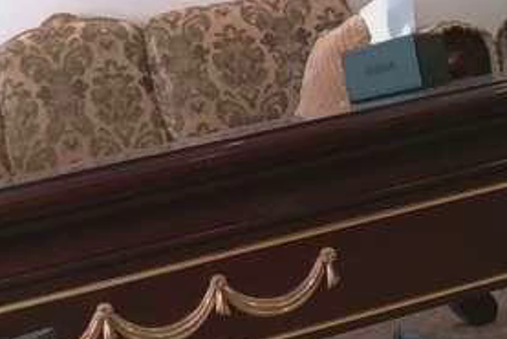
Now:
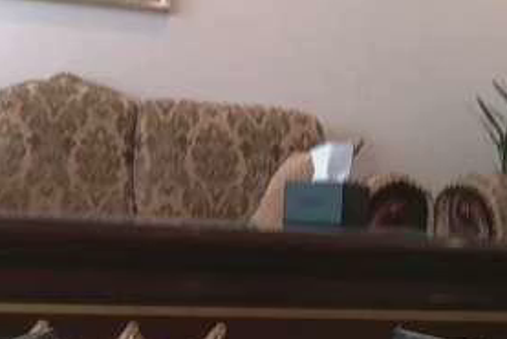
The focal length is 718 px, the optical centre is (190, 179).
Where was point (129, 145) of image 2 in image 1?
[144, 71]
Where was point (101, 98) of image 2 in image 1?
[101, 29]
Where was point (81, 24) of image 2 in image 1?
out of view
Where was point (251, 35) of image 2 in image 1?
out of view
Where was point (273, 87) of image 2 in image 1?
out of view
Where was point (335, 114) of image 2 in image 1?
out of view
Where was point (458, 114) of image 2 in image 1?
out of view
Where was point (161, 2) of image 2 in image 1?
out of view
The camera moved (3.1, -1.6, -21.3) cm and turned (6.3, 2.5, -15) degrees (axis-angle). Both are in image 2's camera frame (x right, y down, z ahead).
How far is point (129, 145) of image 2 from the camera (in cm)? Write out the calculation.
Match in image 1: (144, 71)
Lens distortion: small
Without the rotation = (144, 71) rotated by (-6.3, -2.5, 15) degrees = (133, 137)
Disparity in y = 137 - 145 = -8 px, too small to triangulate
Estimated depth ≈ 268.1 cm
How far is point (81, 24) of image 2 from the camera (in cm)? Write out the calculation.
Match in image 1: out of view, so can't triangulate
Estimated depth ≈ 294.8 cm
